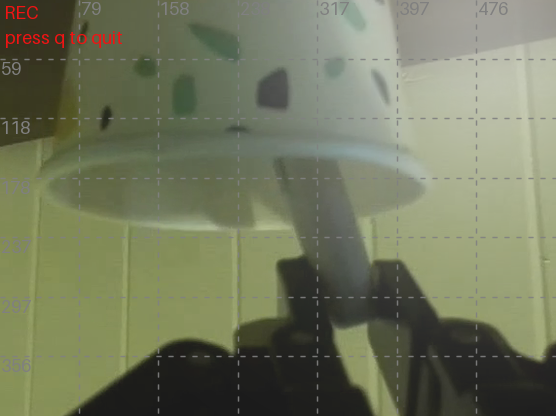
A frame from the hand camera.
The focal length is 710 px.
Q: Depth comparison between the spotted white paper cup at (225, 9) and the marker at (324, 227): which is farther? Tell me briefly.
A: Looks like the marker.
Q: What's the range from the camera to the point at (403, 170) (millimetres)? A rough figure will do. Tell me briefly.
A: Estimated at 147 millimeters.
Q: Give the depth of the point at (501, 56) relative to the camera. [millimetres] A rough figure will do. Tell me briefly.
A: Its depth is about 382 millimeters.
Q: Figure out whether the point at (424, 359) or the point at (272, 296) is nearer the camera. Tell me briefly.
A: the point at (424, 359)
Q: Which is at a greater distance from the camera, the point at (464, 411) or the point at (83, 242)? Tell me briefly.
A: The farther one is the point at (83, 242).
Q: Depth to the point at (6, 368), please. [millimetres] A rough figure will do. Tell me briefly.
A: Depth: 503 millimeters.
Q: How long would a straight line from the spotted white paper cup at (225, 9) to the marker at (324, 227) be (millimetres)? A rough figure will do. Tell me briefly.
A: Approximately 53 millimeters.
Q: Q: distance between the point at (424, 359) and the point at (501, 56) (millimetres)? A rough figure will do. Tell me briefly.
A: The distance is about 288 millimeters.
